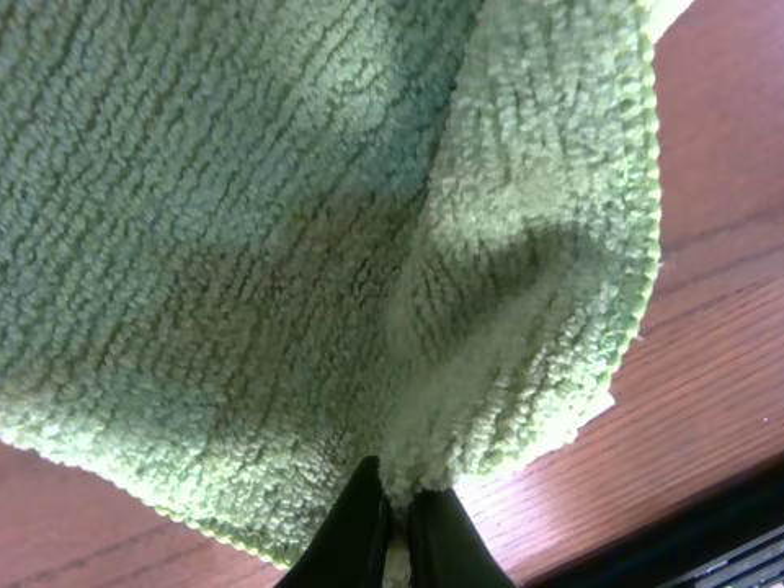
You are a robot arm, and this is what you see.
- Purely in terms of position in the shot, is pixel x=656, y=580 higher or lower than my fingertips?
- Lower
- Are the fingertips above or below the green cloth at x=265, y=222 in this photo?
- Below
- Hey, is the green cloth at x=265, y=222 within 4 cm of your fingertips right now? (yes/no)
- No
